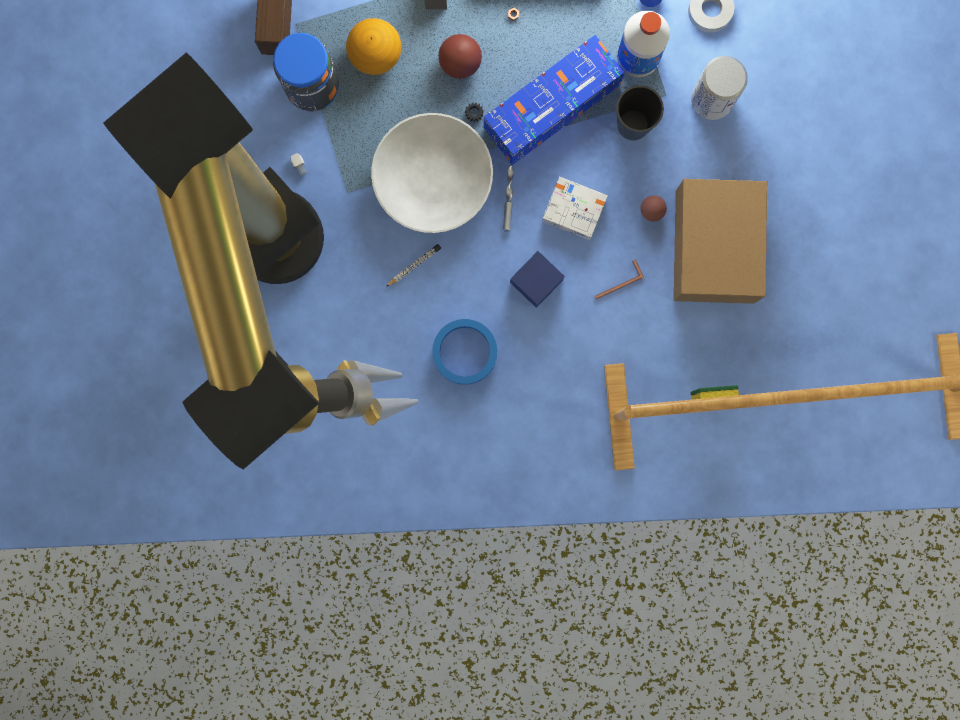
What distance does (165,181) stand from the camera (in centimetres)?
148.2

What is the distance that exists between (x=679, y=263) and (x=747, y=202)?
13.3 centimetres

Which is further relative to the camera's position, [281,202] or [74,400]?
[74,400]

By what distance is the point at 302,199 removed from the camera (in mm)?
2094

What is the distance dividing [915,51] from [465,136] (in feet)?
2.333

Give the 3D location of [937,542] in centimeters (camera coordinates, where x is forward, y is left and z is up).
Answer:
(295.0, -97.5, -38.9)

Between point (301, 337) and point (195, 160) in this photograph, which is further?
point (301, 337)

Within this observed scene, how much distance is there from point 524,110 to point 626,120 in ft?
0.566

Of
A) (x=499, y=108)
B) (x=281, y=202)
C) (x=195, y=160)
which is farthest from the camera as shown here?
(x=499, y=108)

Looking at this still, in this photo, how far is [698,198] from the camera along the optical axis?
2038 millimetres

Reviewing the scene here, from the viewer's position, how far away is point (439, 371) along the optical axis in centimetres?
208.3

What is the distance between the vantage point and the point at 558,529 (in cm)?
295.6

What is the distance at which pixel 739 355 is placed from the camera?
2106 mm

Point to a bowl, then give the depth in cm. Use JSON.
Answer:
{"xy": [432, 172], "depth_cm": 212.7}

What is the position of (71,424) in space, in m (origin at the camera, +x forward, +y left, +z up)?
(2.103, 0.621, -0.098)

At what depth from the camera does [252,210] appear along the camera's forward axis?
1.779 meters

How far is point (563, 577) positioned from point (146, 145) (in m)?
1.723

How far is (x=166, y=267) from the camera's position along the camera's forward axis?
2.122 m
